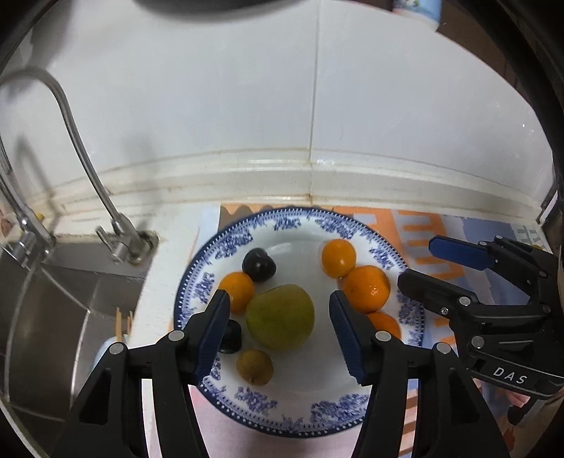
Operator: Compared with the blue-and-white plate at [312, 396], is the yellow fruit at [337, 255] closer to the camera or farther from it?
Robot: farther
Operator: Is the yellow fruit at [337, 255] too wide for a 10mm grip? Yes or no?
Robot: yes
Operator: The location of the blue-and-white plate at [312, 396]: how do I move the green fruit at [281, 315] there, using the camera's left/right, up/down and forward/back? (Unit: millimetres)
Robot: right: 23mm, down: 67mm, back: 0mm
